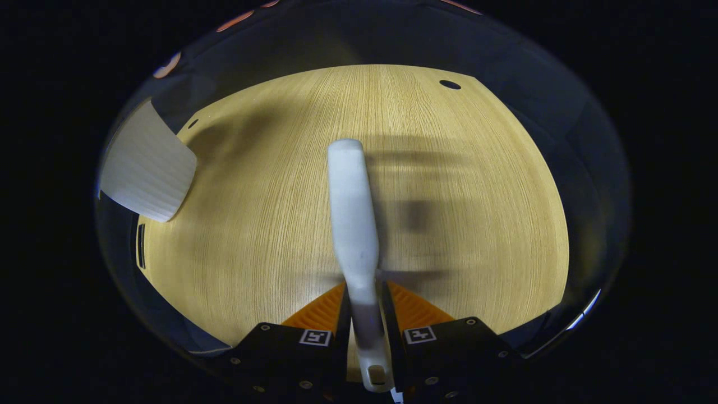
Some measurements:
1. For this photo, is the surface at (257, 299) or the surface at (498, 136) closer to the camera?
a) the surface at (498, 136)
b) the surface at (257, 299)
b
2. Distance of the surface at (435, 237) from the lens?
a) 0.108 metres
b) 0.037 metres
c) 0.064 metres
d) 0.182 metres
d
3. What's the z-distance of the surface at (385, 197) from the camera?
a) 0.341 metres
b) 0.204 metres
b
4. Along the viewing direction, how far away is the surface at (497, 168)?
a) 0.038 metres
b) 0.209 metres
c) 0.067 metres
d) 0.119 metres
b
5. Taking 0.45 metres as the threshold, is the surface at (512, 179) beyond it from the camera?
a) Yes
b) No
b
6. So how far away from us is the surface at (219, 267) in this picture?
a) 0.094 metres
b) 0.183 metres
b
